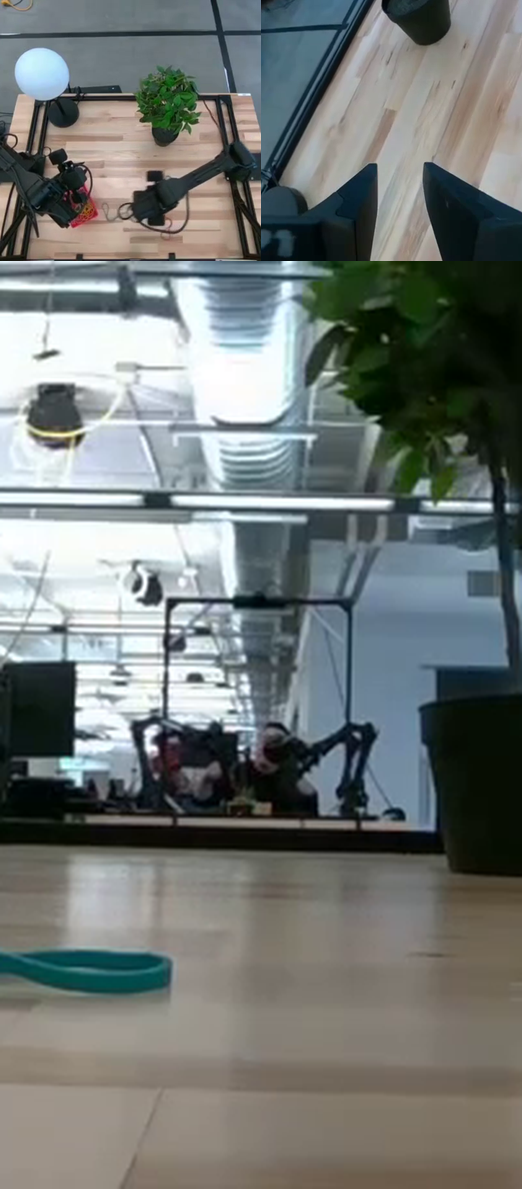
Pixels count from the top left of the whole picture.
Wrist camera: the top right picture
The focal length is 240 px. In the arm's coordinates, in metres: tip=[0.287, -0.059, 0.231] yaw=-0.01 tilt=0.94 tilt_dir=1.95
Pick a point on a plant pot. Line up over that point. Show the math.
Plant pot: pixel (424, 20)
Spot straight below the gripper: (477, 226)
Error right in the picture ~ -0.016 m
Error up in the picture ~ 0.325 m
Picture right, in the arm's axes = (cos(yaw), sin(yaw)) = (cos(-0.01), sin(-0.01)) = (1.000, -0.010)
Picture up, in the arm's axes = (-sin(yaw), cos(yaw)) = (0.010, 1.000)
Move = error right * picture right + error up * picture up = -0.016 * (1.000, -0.010) + 0.325 * (0.010, 1.000) = (-0.013, 0.325) m
New position = tip + move = (0.287, -0.059) + (-0.013, 0.325) = (0.274, 0.266) m
Length of the move = sqrt((-0.013)**2 + 0.325**2) = 0.325 m
Lined up before the move (within 0.02 m)? 0.325 >= 0.02, so no
